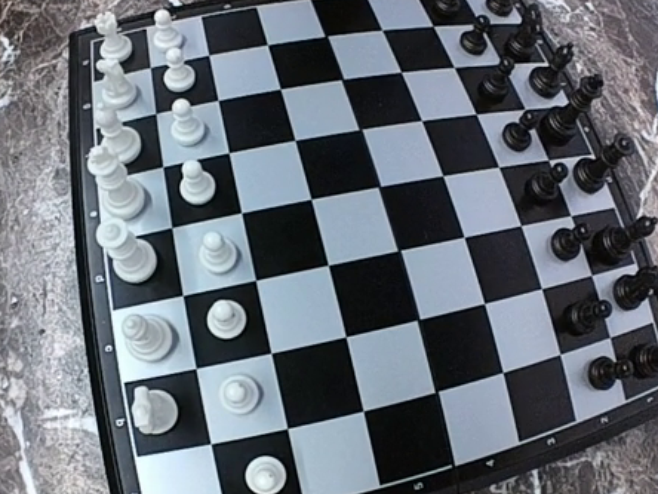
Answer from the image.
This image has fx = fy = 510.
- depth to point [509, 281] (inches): 8.8
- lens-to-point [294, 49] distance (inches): 10.1
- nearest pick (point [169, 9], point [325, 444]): point [325, 444]
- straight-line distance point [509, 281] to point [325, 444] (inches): 4.3
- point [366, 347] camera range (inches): 8.2
